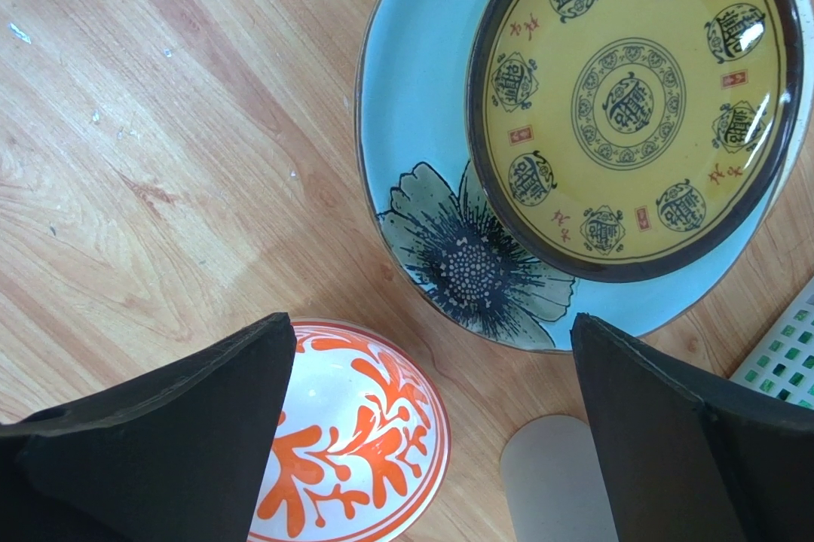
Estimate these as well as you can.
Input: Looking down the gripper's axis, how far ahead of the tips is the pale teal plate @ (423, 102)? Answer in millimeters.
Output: 90 mm
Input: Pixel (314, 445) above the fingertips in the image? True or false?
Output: false
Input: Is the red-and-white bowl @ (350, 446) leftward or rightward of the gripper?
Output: left
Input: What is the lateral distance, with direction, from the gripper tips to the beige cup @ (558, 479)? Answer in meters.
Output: 0.059 m to the right
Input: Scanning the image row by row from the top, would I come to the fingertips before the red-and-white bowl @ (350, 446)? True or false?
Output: true
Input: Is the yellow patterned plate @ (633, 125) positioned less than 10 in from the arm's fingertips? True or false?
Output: true
